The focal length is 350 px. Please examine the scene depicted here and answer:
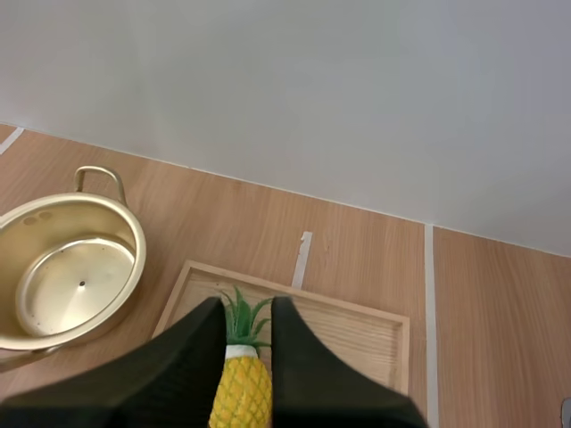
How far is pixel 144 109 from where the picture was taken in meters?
0.42

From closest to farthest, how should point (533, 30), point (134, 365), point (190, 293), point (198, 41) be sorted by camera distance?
point (134, 365) < point (533, 30) < point (198, 41) < point (190, 293)

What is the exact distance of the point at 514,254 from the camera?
0.47 meters

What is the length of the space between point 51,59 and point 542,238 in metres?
0.65

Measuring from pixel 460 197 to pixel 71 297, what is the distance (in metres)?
0.47

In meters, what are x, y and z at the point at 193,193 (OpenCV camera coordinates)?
(-0.131, -0.033, 0.479)

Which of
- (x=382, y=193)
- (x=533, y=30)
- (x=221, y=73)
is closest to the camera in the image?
(x=533, y=30)

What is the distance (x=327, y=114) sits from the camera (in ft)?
1.20

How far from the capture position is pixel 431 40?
0.907ft

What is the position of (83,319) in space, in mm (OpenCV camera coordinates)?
(-220, 110, 368)

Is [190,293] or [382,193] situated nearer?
[190,293]

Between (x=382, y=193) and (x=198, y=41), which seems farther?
(x=382, y=193)

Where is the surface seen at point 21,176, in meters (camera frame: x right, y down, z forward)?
(-0.362, -0.057, 0.467)

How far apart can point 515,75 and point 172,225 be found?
0.40 meters

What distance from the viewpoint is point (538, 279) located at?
456mm

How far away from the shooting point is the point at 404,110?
33.9 centimetres

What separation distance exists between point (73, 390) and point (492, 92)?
355mm

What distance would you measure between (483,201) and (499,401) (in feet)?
0.74

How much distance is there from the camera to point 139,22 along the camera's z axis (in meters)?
0.32

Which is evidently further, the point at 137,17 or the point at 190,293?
the point at 190,293

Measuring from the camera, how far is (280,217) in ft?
1.55

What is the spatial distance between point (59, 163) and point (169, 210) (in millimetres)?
181

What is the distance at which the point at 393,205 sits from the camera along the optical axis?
472 mm
